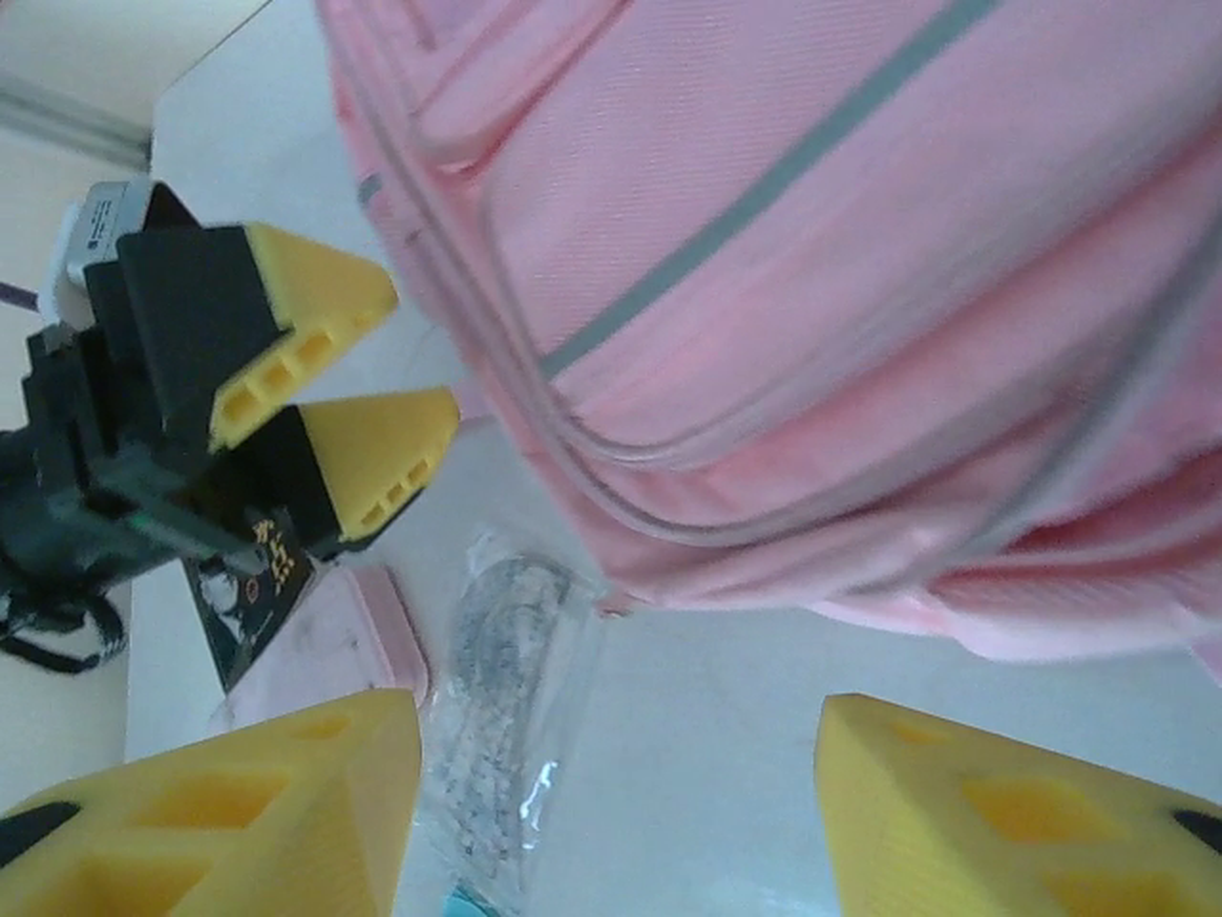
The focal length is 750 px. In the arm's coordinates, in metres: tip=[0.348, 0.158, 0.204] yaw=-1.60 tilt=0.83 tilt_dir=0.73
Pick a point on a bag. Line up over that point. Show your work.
Bag: at (829, 295)
Where the gripper would land: (918, 626)
Offset right in the picture ≈ -0.012 m
Offset up in the picture ≈ 0.087 m
Picture right, in the arm's axes = (cos(yaw), sin(yaw)) = (cos(-1.60), sin(-1.60)) = (-0.029, -1.000)
Picture up, in the arm's axes = (-sin(yaw), cos(yaw)) = (1.000, -0.029)
Move = offset right · picture right + offset up · picture up = -0.012 · (-0.029, -1.000) + 0.087 · (1.000, -0.029) = (0.087, 0.009) m
Goal = tip + move = (0.348, 0.158) + (0.087, 0.009) = (0.435, 0.167) m
Length of the move = √(0.087² + 0.009²) = 0.087 m
Lined up already (within 0.02 m)? 0.087 ≥ 0.02, so no
